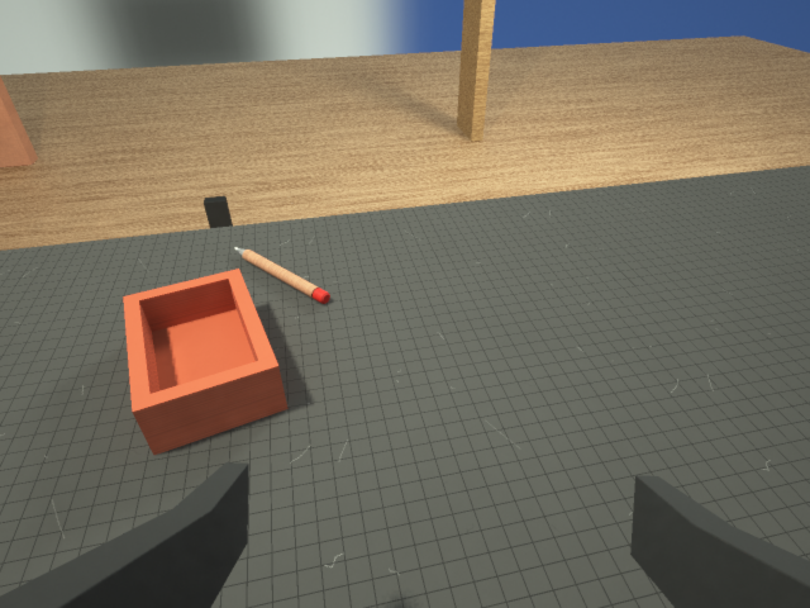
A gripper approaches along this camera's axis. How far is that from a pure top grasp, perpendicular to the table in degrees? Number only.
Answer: 52
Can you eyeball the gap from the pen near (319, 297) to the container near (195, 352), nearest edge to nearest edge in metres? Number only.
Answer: 0.030
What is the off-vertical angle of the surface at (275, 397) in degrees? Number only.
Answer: 0
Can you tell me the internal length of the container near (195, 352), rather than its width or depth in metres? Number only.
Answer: 0.073
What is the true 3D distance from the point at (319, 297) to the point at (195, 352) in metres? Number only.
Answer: 0.077
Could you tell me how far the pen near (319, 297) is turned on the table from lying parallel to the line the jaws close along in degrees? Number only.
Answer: 39
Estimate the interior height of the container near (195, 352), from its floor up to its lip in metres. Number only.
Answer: 0.022
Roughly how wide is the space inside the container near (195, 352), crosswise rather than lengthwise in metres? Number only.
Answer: 0.046
